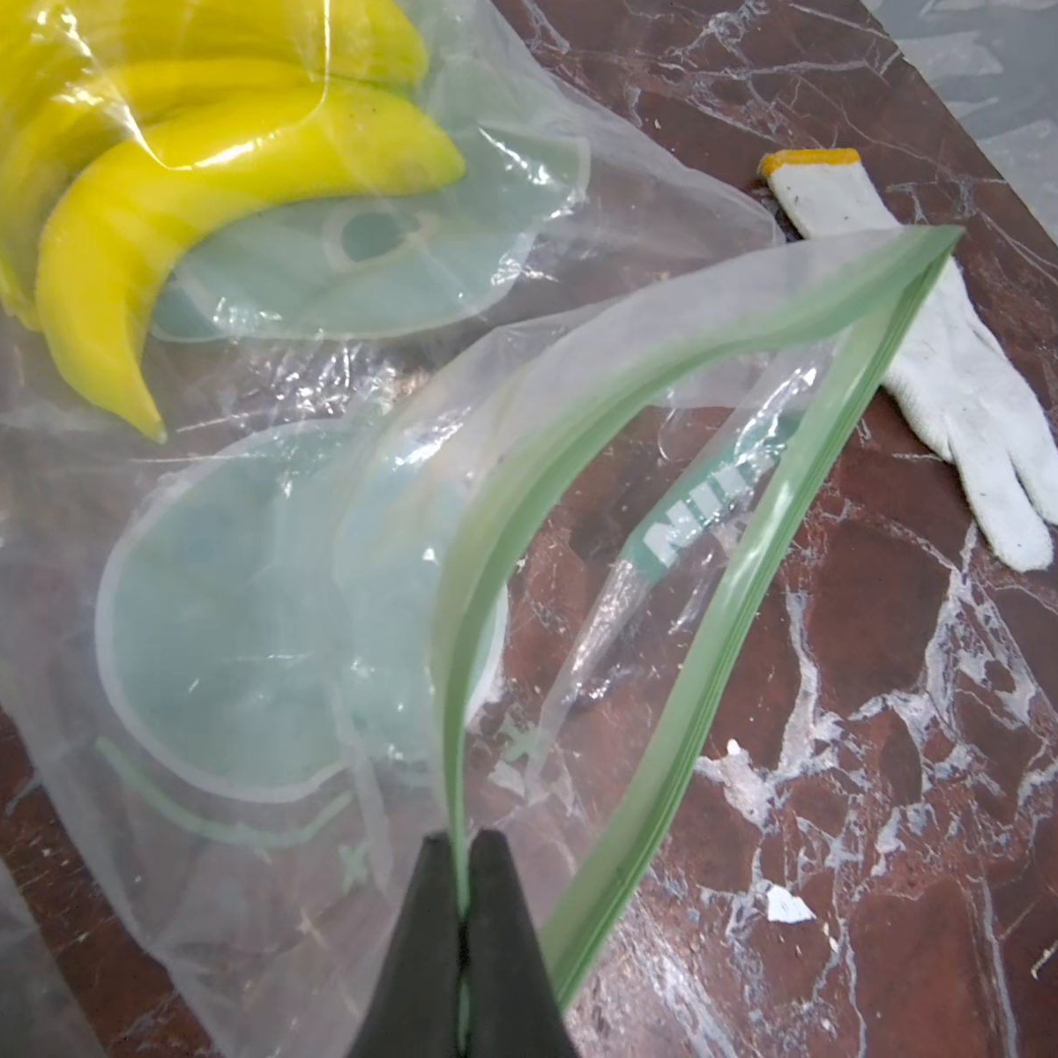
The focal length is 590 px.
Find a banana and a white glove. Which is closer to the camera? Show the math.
Banana: pixel (325, 141), depth ≈ 19.1 cm
White glove: pixel (955, 383), depth ≈ 26.7 cm
Comparison: 19.1 < 26.7
Closer: banana
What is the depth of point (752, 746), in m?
0.19
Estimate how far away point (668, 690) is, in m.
0.19
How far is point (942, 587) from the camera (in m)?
0.24
